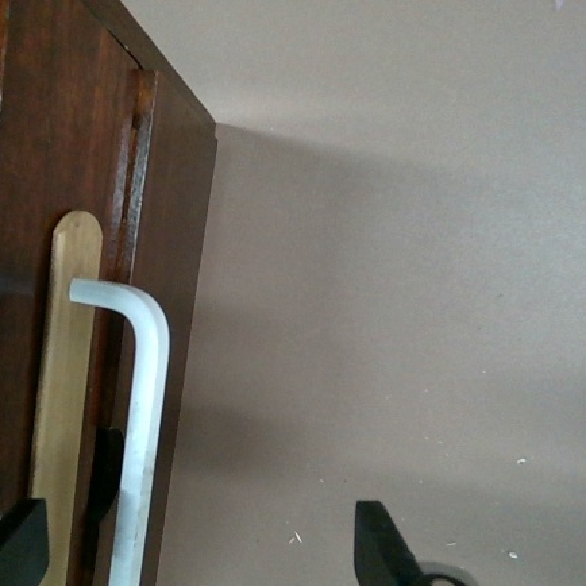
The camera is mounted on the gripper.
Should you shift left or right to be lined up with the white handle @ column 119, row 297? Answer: left
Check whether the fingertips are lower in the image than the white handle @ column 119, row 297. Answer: yes
